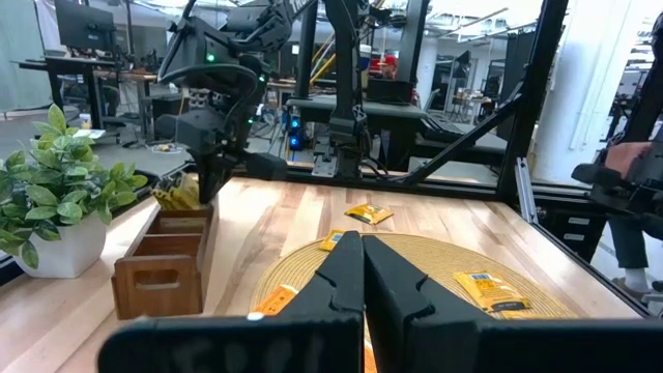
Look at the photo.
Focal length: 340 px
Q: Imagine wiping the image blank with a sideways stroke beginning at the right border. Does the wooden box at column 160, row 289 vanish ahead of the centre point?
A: No.
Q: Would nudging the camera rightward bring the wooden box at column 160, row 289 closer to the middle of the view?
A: No.
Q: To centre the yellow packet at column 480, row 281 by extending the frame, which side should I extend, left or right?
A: Right.
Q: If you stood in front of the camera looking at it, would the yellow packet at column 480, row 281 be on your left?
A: Yes.
